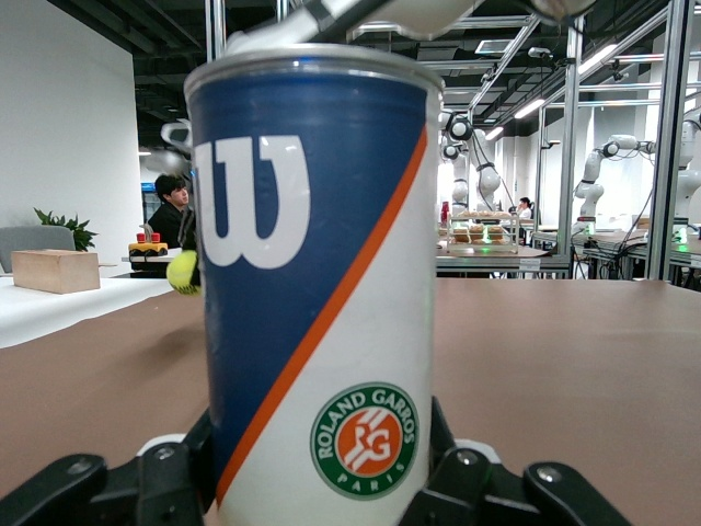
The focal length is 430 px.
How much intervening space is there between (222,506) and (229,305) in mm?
57

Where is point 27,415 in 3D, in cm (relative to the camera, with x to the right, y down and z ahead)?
(-29.1, 13.2, 37.6)

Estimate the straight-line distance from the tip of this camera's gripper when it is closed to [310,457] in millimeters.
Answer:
64

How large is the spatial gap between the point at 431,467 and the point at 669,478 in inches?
10.33

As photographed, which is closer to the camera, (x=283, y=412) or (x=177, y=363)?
(x=283, y=412)

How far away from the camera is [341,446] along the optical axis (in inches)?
4.03

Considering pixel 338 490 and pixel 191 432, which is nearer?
pixel 338 490

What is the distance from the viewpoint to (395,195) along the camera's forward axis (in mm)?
98

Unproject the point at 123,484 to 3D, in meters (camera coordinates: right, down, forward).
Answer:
(-0.058, 0.055, 0.106)

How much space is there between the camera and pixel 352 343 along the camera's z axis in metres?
0.10

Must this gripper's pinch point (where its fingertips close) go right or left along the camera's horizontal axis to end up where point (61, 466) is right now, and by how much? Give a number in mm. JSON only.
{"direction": "left", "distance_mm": 61}

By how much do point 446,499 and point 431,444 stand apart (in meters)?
0.04

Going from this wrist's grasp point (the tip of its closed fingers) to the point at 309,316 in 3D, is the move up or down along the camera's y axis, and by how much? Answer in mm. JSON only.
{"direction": "up", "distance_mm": 51}

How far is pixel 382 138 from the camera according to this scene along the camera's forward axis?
9.3 cm

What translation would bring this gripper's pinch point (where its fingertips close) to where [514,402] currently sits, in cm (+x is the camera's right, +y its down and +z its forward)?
(16.1, 6.5, 23.3)

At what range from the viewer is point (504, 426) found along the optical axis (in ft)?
1.16

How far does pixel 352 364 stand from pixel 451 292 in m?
0.89

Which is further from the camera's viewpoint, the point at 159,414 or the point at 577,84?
the point at 577,84

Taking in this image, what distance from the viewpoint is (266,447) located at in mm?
103

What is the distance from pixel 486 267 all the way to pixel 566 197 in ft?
1.52

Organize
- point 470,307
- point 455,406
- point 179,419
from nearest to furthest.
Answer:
1. point 179,419
2. point 455,406
3. point 470,307

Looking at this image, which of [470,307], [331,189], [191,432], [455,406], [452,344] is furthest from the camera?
[470,307]

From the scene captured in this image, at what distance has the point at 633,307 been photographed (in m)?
0.79

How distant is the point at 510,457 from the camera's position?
309 mm

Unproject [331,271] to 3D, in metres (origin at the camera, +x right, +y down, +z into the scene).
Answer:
(-0.005, 0.001, 0.096)

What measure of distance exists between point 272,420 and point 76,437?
32.8 cm

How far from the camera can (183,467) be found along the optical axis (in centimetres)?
10.7
